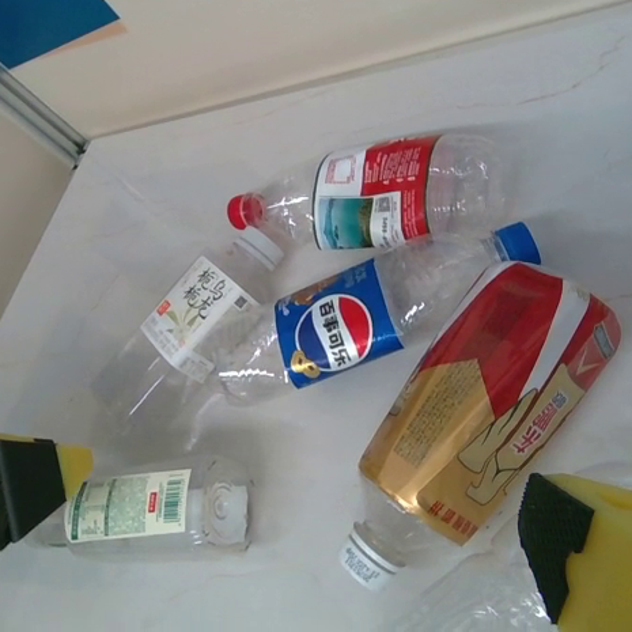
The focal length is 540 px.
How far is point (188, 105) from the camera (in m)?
0.678
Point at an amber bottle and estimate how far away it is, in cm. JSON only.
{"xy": [488, 415], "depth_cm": 25.2}
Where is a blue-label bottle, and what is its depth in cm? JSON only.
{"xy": [344, 326], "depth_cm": 34.1}
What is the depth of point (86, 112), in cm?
76.6
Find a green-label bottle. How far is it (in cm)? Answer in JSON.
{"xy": [147, 503], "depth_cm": 33.8}
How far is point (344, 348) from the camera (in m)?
0.338
